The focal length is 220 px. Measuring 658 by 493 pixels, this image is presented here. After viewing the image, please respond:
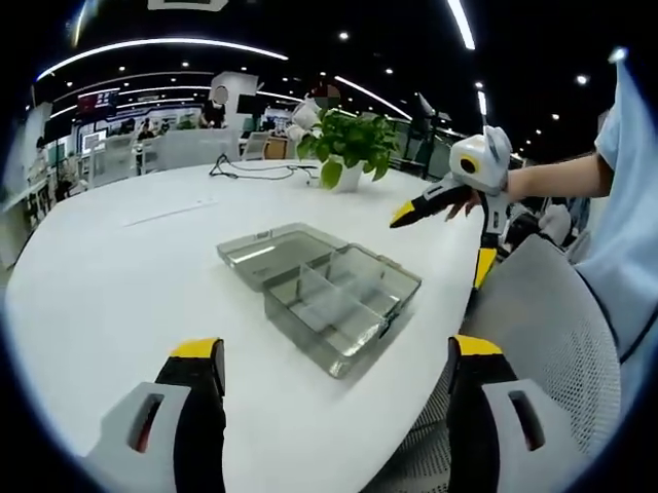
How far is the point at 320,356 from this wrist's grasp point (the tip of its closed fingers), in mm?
94

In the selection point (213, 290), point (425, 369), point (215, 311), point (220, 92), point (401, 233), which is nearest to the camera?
point (425, 369)

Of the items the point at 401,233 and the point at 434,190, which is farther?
the point at 401,233

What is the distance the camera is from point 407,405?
0.152 metres

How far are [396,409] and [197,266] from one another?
12.01 inches

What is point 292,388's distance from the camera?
156 mm

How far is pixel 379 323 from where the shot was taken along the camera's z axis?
0.183 meters

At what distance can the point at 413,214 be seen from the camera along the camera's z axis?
303 millimetres

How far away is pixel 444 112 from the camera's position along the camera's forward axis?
152.05 inches

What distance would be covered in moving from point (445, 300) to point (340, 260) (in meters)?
0.179

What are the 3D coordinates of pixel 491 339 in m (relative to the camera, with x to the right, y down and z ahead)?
(0.208, 0.124, 0.210)

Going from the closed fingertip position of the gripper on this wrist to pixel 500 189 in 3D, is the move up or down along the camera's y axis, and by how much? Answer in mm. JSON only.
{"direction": "up", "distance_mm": 130}

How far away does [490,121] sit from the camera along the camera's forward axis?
11.014 feet

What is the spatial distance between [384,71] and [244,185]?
187.63 inches

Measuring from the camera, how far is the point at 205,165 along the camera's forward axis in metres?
0.891

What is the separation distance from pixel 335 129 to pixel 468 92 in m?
4.566

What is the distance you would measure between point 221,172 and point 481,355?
3.136ft

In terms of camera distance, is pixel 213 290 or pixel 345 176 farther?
pixel 345 176

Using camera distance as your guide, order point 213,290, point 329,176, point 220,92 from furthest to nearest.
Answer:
point 220,92 > point 329,176 > point 213,290

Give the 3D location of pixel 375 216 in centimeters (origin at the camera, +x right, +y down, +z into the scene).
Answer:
(11.5, -8.1, 59.2)

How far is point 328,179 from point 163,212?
50.4 cm

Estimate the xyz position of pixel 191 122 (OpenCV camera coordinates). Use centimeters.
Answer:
(-201.9, -173.8, 220.8)

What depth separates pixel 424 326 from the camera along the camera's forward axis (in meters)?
0.249

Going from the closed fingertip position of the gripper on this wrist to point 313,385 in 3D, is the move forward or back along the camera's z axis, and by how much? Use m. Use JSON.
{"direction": "forward", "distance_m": 0.047}

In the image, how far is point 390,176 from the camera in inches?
56.62

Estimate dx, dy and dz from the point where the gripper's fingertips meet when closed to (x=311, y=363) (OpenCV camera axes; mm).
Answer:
(-26, 53, 68)

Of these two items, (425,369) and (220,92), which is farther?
(220,92)
